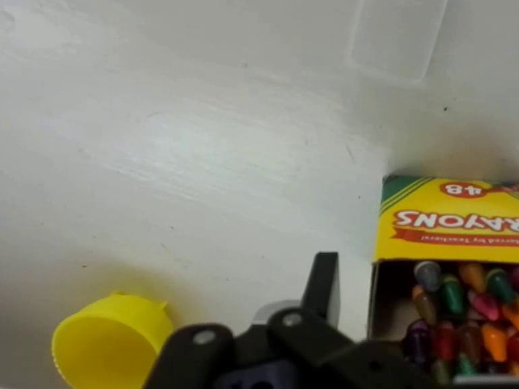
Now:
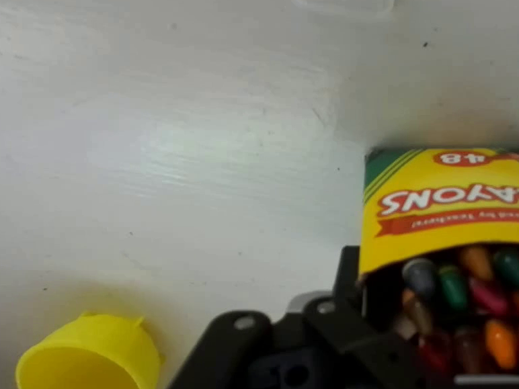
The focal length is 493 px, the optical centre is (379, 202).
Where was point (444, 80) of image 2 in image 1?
[456, 138]
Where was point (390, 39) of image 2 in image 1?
[418, 100]
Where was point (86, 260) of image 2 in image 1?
[127, 245]
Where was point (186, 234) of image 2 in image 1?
[220, 235]
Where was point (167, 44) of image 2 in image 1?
[237, 79]
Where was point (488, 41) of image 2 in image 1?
[495, 113]
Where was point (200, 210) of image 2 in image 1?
[235, 216]
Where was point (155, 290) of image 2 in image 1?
[182, 279]
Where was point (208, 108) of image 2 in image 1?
[260, 133]
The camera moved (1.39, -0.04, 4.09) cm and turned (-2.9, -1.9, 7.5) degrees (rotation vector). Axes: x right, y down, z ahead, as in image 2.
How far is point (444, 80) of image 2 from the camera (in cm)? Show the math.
Match in image 1: (456, 138)
Lens distortion: small
With the camera's turn undone = (456, 138) rotated by (2.9, 1.9, -7.5) degrees = (463, 101)
Parallax in y = 101 - 80 = 21 px
Pixels from centre = 101 - 202 = -101 px
Depth = (focal length × move down - pixels from centre × move ahead) / parallax = (493 × (-0.04) - (-101) × 4.09) / 21 = (-19.72 - (-413.09)) / 21 = 393.37 / 21 = 18.7 cm
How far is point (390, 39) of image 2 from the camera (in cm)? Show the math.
Match in image 1: (418, 100)
Lens distortion: small
With the camera's turn undone = (418, 100) rotated by (2.9, 1.9, -7.5) degrees = (420, 68)
Parallax in x = 420 - 390 = 30 px
Pixels from centre = 420 - 379 = 41 px
Depth = (focal length × move right - pixels from centre × move ahead) / parallax = (493 × 1.39 - 41 × 4.09) / 30 = (685.27 - 167.69) / 30 = 517.58 / 30 = 17.3 cm
